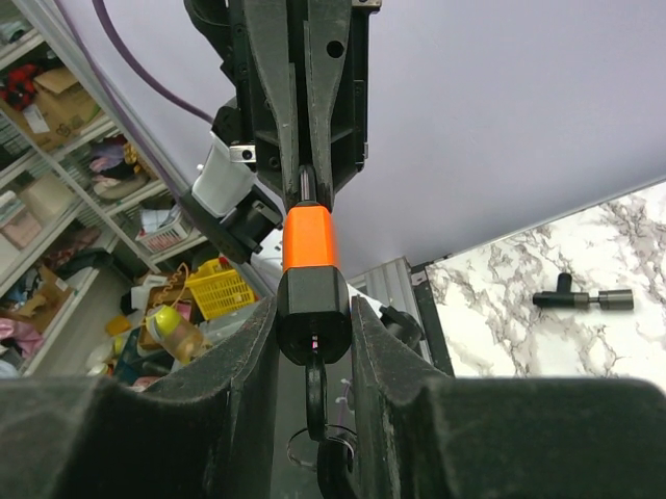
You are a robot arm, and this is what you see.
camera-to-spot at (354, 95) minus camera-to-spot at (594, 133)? -49.3 cm
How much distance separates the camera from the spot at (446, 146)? 71.9 cm
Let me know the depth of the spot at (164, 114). 66.8 cm
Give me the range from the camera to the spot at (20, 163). 212.1 cm
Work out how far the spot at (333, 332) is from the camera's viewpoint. 12.0 cm
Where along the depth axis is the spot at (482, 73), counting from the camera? 64.6 cm
